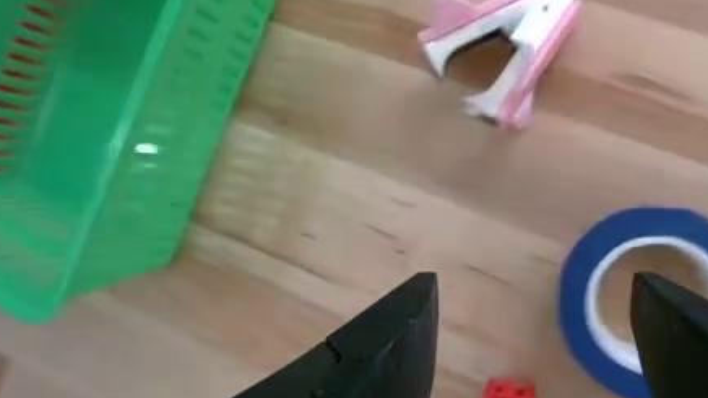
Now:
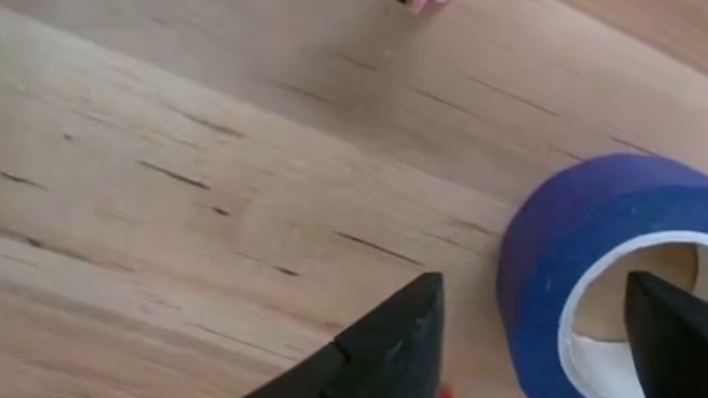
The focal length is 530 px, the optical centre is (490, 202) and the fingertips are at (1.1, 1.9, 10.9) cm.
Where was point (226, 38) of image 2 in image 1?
[412, 157]
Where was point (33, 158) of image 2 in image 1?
[316, 223]
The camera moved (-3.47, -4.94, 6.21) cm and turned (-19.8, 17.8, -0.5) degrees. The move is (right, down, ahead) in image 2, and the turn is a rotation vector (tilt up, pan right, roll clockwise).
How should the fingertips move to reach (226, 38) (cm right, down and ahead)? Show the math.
Same point in image 1: (412, 157)
Lens distortion: small
Without the rotation = (412, 157) rotated by (19.8, -17.8, 0.5) degrees = (211, -61)
Shift in y = -61 - 38 = -99 px
Pixels from centre = -61 - 202 = -263 px
Depth = (focal length × move down - pixels from centre × move ahead) / shift = (530 × (-4.94) - (-263) × 6.21) / (-99) = (-2618.2 - (-1633.23)) / (-99) = -984.97 / (-99) = 9.9 cm
Right of the camera = (x - centre x) × depth / focal length = (226 - 490) × 9.9 / 530 = -4.9 cm
Down from the camera = (y - centre y) × depth / focal length = (38 - 202) × 9.9 / 530 = -3.1 cm
Offset = (right, down, depth) - fingertips = (-4.9, -3.1, 9.9) - (1.1, 1.9, 10.9) = (-6.0, -5.0, -1.0) cm
Between the fingers? no
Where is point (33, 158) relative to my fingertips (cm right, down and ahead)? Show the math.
Same point in image 1: (316, 223)
Lens distortion: small
Without the rotation = (316, 223) rotated by (19.8, -17.8, 0.5) degrees = (88, 17)
Shift in y = 17 - 158 = -141 px
Pixels from centre = 17 - 202 = -185 px
Depth = (focal length × move down - pixels from centre × move ahead) / shift = (530 × (-4.94) - (-185) × 6.21) / (-141) = (-2618.2 - (-1148.85)) / (-141) = -1469.35 / (-141) = 10.4 cm
Right of the camera = (x - centre x) × depth / focal length = (33 - 490) × 10.4 / 530 = -9.0 cm
Down from the camera = (y - centre y) × depth / focal length = (158 - 202) × 10.4 / 530 = -0.9 cm
Offset = (right, down, depth) - fingertips = (-9.0, -0.9, 10.4) - (1.1, 1.9, 10.9) = (-10.1, -2.8, -0.5) cm
Between the fingers? no
